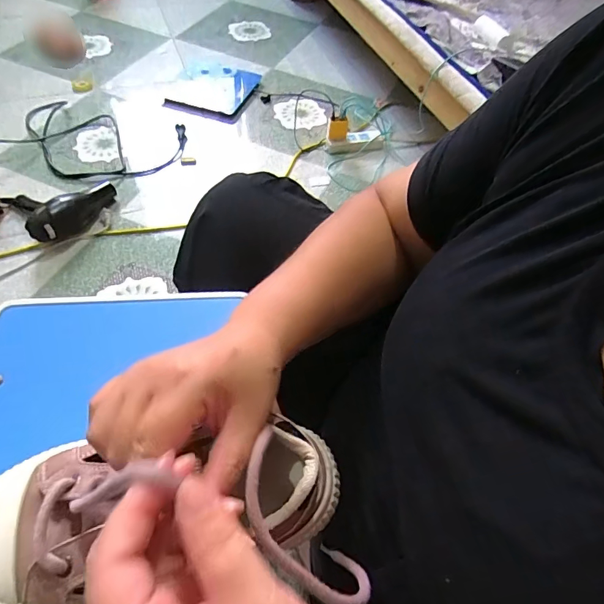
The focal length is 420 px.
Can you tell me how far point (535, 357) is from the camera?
0.198m

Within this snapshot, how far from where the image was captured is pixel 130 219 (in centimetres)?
108.4

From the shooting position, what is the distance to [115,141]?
1265mm

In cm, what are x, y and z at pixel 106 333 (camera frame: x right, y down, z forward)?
(-18.0, 2.9, 39.1)

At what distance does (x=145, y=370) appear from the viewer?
0.223 meters

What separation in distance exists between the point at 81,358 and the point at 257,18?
191.9cm

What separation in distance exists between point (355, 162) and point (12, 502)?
46.08 inches

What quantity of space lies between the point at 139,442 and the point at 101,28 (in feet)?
6.533

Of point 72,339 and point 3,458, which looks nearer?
point 3,458

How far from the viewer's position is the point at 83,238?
1.027m

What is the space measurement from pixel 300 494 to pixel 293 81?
1517 millimetres

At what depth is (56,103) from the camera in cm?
135.1

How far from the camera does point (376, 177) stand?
122.1cm

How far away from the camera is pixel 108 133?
1.277 metres

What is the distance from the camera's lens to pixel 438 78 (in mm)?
1073

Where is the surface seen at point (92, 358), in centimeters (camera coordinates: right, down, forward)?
(-18.9, 5.1, 38.2)

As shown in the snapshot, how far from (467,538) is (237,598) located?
111mm

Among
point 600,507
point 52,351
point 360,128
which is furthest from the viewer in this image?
point 360,128

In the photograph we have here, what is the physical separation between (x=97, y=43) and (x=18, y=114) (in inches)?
19.83

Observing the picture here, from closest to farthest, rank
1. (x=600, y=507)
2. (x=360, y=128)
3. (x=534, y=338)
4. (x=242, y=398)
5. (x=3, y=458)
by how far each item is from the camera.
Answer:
(x=600, y=507) < (x=534, y=338) < (x=242, y=398) < (x=3, y=458) < (x=360, y=128)

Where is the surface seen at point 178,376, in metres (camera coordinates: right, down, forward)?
(-0.061, 0.037, 0.210)

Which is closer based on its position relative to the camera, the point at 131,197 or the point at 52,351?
the point at 52,351

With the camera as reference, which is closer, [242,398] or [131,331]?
[242,398]
